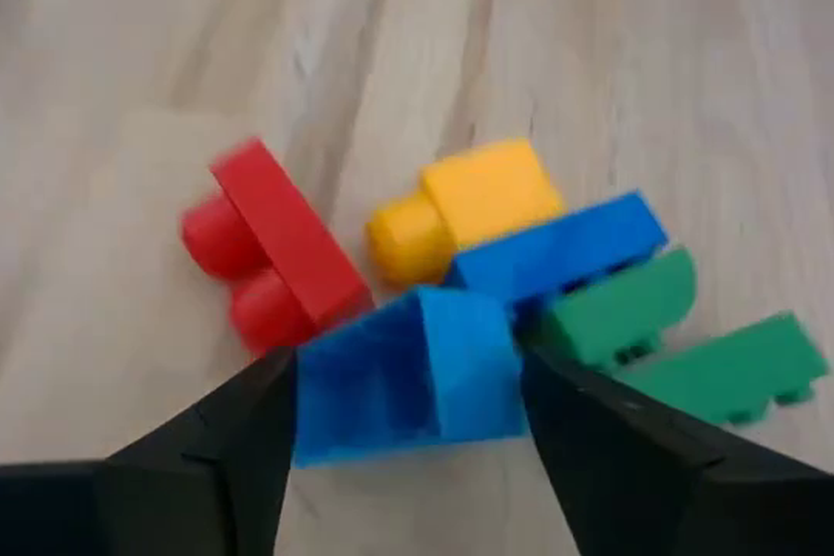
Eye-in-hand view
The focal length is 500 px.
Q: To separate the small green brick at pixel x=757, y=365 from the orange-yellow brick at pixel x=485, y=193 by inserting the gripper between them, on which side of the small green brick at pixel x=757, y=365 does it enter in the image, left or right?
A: left
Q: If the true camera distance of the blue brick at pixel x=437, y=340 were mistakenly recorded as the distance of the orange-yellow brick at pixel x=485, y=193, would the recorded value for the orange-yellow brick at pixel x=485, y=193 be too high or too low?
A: too low
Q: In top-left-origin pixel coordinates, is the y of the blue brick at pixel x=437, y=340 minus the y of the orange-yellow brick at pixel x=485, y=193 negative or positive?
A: positive
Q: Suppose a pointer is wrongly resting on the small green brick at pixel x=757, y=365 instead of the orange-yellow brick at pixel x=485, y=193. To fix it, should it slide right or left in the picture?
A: left
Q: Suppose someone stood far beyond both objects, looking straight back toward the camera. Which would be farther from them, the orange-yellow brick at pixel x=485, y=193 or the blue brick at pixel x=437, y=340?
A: the blue brick
